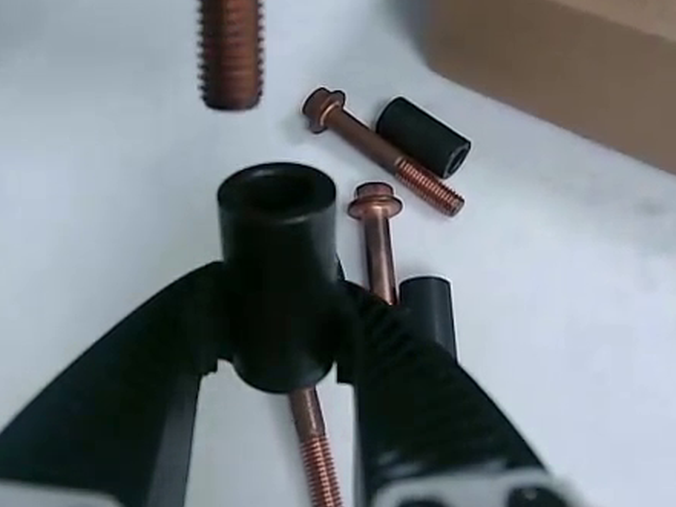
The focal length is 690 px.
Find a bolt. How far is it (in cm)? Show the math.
Pixel: (324, 109)
Opposite edges: (309, 96), (441, 212)
Size in the image = sqrt((441 - 309)^2 + (212 - 96)^2) = 176 px
Physical size ≈ 7.1 cm
Distance from the camera = focal length * physical size / size in the image = 690 * 7.1 / 176 = 27.8 cm
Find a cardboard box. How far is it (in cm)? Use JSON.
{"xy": [644, 52], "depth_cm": 22.5}
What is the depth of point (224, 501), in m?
0.23
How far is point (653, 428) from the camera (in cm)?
22.3
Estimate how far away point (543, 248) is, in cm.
25.5
